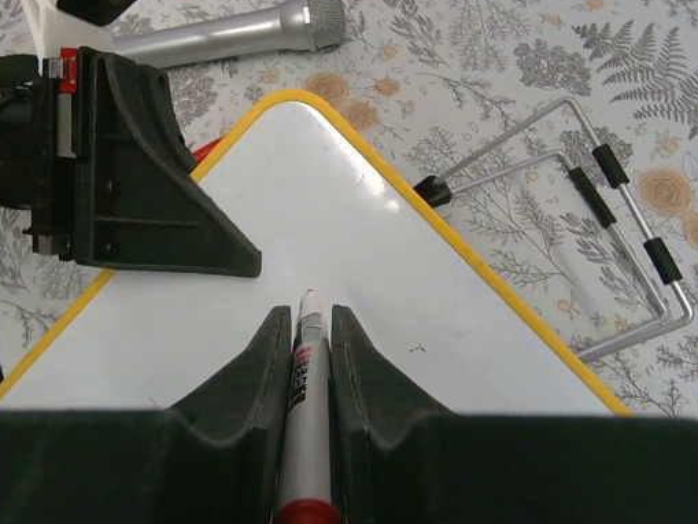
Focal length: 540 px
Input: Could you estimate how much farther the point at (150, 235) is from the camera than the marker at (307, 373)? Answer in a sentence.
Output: How much farther the point at (150, 235) is than the marker at (307, 373) from the camera: 14.3 cm.
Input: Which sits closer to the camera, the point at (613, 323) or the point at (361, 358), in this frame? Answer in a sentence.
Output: Comparing how far the point at (613, 323) and the point at (361, 358) are from the camera, the nearer is the point at (361, 358).
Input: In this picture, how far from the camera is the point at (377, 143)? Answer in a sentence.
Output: The photo places the point at (377, 143) at a depth of 45.4 cm.
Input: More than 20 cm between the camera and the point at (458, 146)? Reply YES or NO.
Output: YES.
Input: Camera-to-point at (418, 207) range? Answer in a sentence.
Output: The point at (418, 207) lies at roughly 25.0 cm from the camera.
